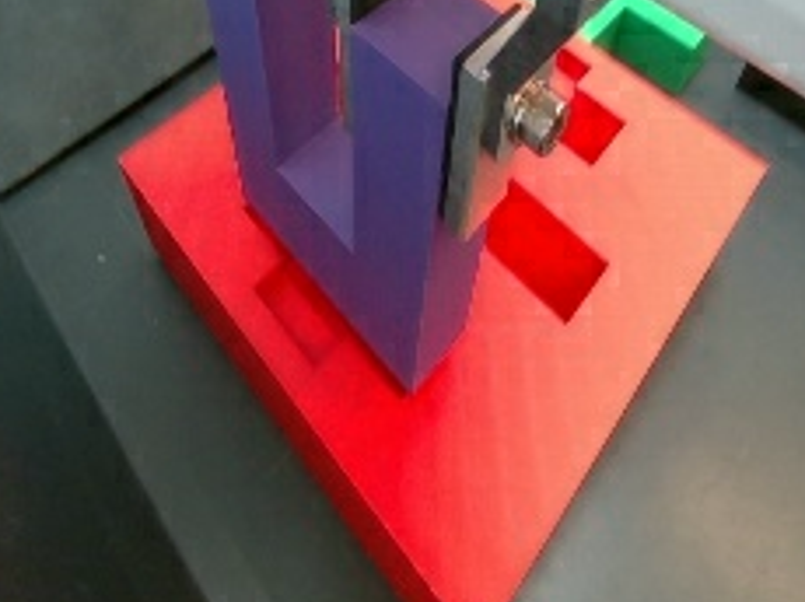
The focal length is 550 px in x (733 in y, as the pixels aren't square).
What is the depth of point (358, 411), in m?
0.210
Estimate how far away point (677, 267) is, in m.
0.241
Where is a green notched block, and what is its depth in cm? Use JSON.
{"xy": [663, 47], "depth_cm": 36.8}
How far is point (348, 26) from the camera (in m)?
0.140
